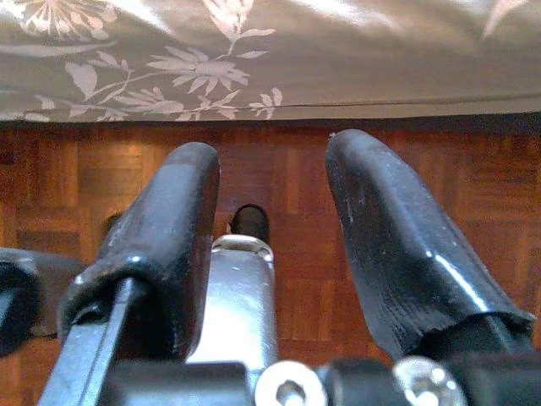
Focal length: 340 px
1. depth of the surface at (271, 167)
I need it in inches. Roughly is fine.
27 inches
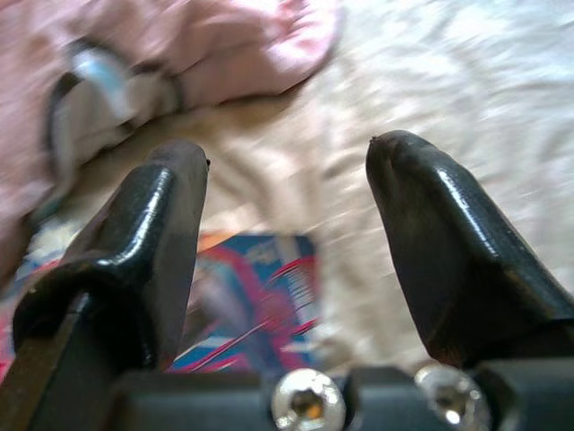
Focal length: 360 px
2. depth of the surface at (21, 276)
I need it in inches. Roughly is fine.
10 inches
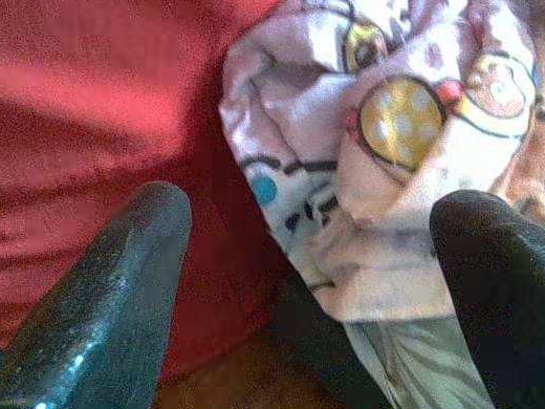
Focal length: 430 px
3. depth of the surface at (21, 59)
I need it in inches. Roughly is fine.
8 inches
